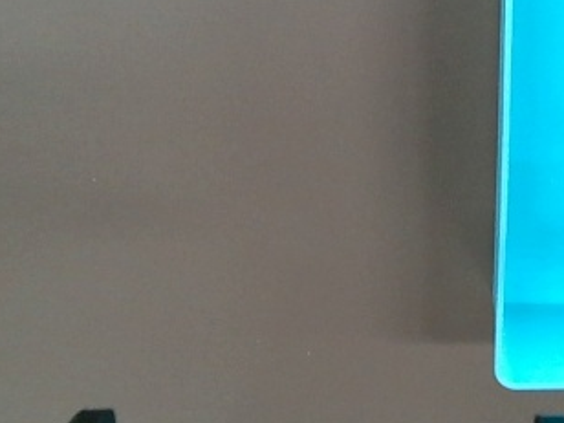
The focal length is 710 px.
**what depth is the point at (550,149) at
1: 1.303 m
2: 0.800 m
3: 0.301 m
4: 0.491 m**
4: 0.491 m

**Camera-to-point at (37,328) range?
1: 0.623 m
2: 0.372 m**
1: 0.623 m

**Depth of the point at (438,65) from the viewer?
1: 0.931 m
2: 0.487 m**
2: 0.487 m

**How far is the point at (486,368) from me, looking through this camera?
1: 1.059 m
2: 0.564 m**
2: 0.564 m

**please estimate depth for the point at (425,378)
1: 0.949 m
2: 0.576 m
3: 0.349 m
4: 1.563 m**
2: 0.576 m

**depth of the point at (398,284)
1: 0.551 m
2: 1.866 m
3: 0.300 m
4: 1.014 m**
1: 0.551 m

